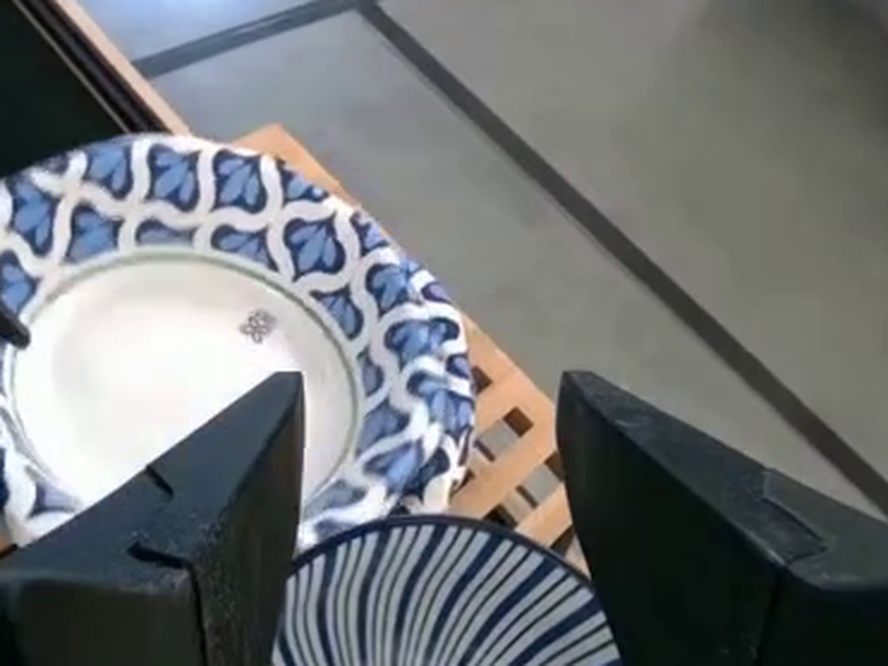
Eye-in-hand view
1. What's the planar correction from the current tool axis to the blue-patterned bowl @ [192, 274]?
It's 3.7 in left and 2.5 in down in the gripper's frame.
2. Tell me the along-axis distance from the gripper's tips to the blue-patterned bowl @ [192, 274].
9.0 in or so.
